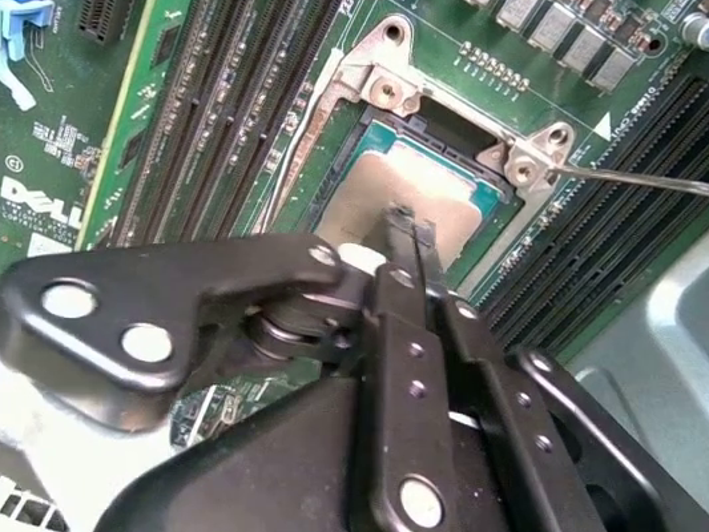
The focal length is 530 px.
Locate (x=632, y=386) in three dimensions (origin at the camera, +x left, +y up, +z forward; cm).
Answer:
(-9.2, -4.0, 17.1)

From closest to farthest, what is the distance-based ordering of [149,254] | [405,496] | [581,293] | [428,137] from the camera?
[405,496], [149,254], [428,137], [581,293]

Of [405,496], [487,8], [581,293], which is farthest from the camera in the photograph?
[581,293]

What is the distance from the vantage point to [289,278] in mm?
100

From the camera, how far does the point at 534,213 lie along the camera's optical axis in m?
0.165

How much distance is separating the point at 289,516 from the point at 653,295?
165mm

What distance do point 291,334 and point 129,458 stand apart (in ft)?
0.155

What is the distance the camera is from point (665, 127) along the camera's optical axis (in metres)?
0.148

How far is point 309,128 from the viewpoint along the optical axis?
0.153 meters

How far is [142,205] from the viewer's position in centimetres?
16.3

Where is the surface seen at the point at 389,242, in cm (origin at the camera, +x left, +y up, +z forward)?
(-0.9, 0.6, 13.9)

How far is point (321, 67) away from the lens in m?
0.144

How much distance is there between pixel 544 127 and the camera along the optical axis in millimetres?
152

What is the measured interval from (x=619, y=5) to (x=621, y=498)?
0.118 m

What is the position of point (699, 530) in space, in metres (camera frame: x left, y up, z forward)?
(-0.058, -0.044, 0.085)

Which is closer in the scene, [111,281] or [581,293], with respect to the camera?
[111,281]

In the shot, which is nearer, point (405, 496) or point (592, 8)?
point (405, 496)

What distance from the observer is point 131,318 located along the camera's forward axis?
7.0 cm

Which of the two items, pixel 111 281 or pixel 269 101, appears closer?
pixel 111 281

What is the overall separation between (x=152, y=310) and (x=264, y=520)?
0.107 ft

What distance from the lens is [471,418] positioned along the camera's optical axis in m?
0.097

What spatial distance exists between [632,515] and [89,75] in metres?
0.167

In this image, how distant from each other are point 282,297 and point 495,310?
105 millimetres
